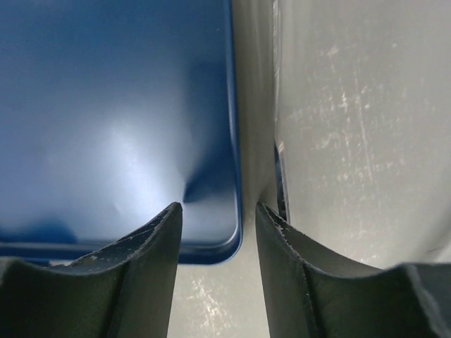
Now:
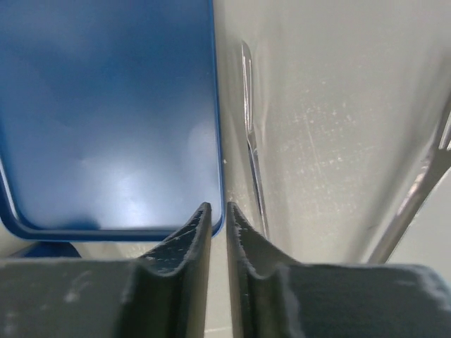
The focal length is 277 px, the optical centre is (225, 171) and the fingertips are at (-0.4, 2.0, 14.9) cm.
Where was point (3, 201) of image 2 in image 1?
out of view
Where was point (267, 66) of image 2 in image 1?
[307, 17]
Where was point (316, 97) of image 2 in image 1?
[378, 69]
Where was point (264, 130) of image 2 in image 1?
[295, 118]
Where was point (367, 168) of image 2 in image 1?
[441, 175]
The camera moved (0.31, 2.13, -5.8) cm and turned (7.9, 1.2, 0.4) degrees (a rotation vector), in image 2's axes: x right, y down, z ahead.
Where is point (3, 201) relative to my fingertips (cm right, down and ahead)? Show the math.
Match in image 1: out of view, so can't triangulate
Estimated depth: about 22.8 cm
Right of the camera: about -18.6 cm
Down from the camera: about 2.5 cm
Offset = (right, down, depth) - fingertips = (-18.6, 2.5, 22.8) - (-0.4, 2.0, 14.9) = (-18.2, 0.5, 7.9) cm
Between the fingers? no
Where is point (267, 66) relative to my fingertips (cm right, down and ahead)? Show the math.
Match in image 1: (307, 17)
Lens distortion: small
Without the rotation = (307, 17) rotated by (-7.9, -1.2, -0.4) degrees = (295, 64)
Disparity in x = 295 - 267 = 28 px
Pixels from centre = 295 - 225 = 70 px
Depth = (focal length * move right - pixels from centre * move ahead) / disparity = (277 * 0.31 - 70 * (-5.8)) / 28 = (85.87 - (-406)) / 28 = 491.87 / 28 = 17.6 cm
Right of the camera = (x - centre x) * depth / focal length = (267 - 225) * 17.6 / 277 = 2.7 cm
Down from the camera = (y - centre y) * depth / focal length = (66 - 171) * 17.6 / 277 = -6.7 cm
Offset = (right, down, depth) - fingertips = (2.7, -6.7, 17.6) - (-0.4, 2.0, 14.9) = (3.1, -8.7, 2.7) cm
Between the fingers? no
